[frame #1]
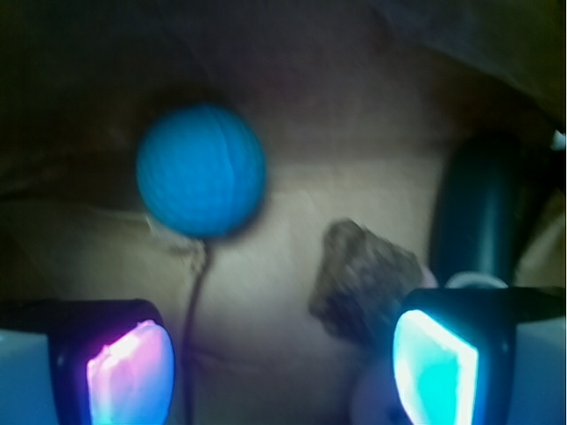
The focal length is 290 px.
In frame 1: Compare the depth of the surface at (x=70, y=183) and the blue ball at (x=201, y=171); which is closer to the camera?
The blue ball at (x=201, y=171) sits closer.
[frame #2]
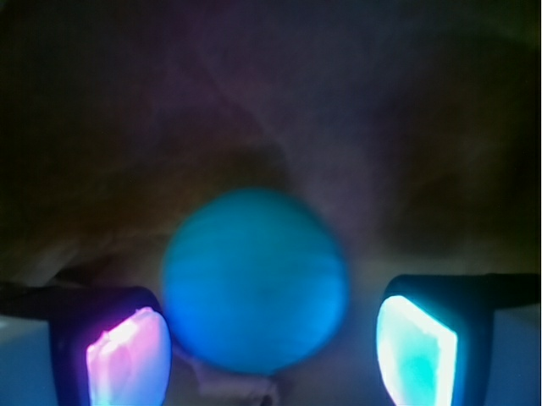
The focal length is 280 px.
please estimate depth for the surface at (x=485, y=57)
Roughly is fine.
It's 8 cm away.
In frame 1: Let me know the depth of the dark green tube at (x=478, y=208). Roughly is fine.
Its depth is about 9 cm.
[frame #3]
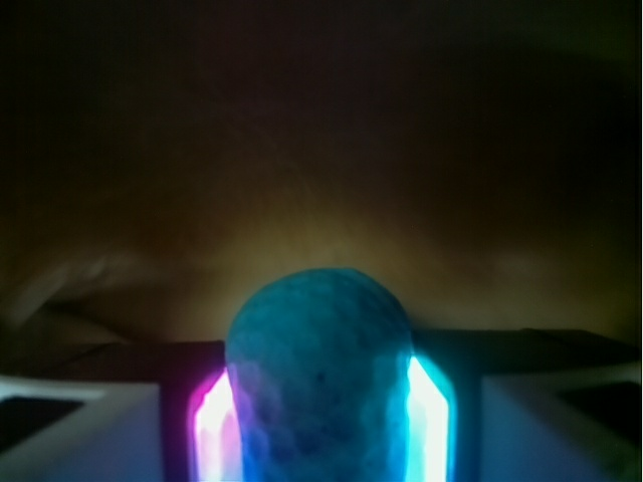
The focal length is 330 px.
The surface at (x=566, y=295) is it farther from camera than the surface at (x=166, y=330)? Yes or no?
No
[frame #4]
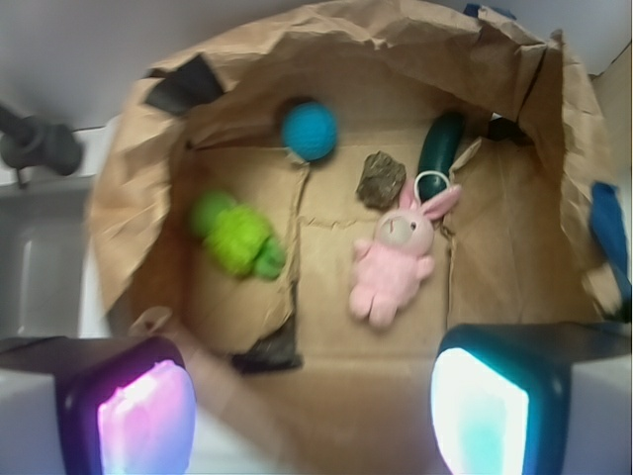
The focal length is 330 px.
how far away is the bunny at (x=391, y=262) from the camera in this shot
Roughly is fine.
Its depth is about 20 cm.
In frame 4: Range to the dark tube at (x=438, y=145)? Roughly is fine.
That's 23 cm.
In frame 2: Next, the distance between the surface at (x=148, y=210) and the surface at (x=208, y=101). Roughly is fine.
Looks like 4 cm.
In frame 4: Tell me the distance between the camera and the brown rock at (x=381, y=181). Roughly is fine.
The brown rock at (x=381, y=181) sits about 22 cm away.
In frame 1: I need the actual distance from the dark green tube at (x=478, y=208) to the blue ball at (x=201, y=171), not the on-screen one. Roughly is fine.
About 9 cm apart.
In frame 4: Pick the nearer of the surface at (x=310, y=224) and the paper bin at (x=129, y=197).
Going with the paper bin at (x=129, y=197).
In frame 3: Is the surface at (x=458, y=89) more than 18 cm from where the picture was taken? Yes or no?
No
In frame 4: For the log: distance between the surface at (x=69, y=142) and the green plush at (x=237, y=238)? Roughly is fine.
About 20 cm apart.
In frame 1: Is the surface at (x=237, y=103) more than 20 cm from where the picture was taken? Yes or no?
No
